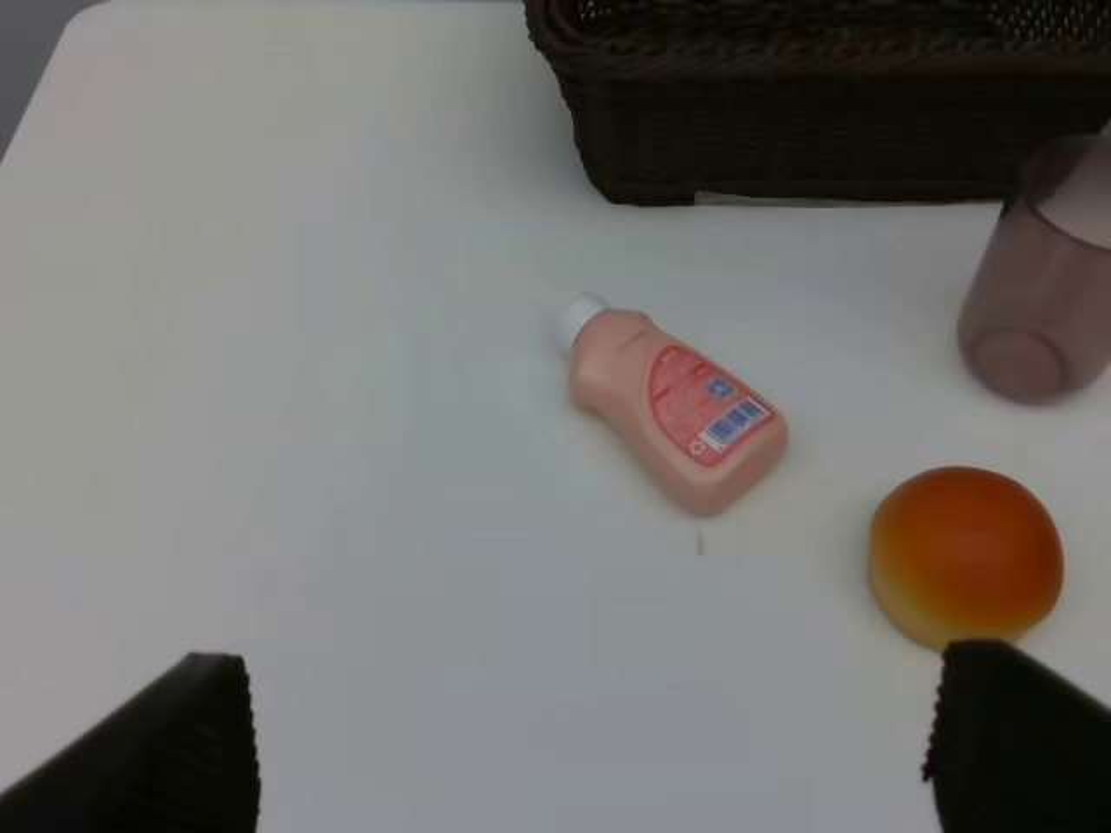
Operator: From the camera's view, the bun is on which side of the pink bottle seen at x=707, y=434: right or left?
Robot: right
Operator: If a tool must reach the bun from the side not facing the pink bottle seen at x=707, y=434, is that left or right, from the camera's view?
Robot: right
